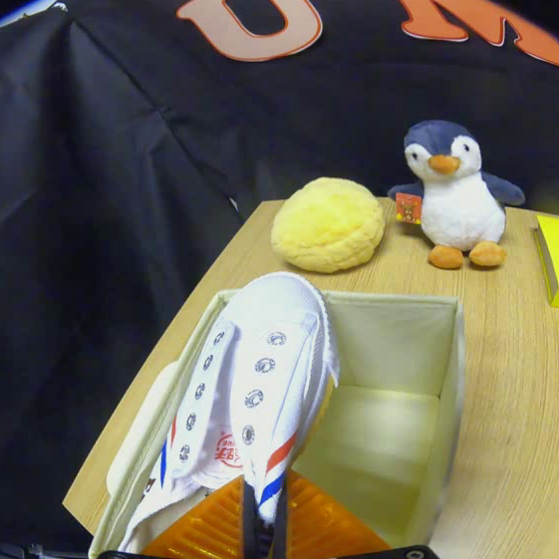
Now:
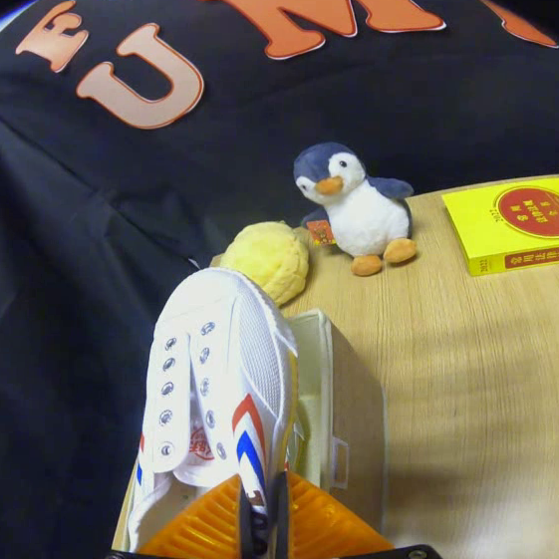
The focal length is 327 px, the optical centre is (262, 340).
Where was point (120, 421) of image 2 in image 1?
[105, 349]
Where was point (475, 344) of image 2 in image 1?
[539, 375]
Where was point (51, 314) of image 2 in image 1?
[65, 223]
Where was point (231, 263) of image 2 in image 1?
[302, 209]
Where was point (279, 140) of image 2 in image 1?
[382, 105]
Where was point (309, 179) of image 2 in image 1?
[425, 150]
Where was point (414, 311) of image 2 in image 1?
[486, 321]
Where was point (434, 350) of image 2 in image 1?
[499, 369]
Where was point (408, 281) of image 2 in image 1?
[486, 288]
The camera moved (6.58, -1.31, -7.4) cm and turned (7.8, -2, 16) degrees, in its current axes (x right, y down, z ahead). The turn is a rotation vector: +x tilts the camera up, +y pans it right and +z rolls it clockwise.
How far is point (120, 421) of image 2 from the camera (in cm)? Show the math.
In image 1: (105, 349)
Lens distortion: too large to triangulate
Depth by eye ≈ 91.5 cm
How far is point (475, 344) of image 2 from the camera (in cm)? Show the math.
In image 1: (539, 375)
Lens distortion: too large to triangulate
Depth by eye ≈ 31.3 cm
